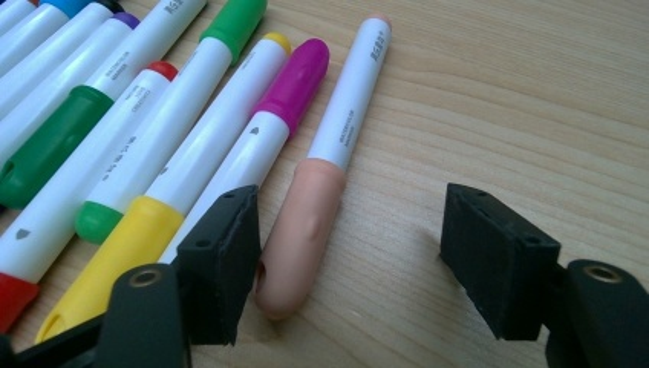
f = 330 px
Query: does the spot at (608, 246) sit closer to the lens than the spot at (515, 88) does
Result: yes
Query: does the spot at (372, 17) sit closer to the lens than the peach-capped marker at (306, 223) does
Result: no
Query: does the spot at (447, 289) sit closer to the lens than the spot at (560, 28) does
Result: yes
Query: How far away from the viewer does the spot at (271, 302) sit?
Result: about 0.090 metres
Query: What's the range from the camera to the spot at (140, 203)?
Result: about 0.100 metres
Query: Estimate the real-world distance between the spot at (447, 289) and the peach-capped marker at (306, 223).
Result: about 0.048 metres
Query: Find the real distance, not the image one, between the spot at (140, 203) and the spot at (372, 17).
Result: about 0.124 metres
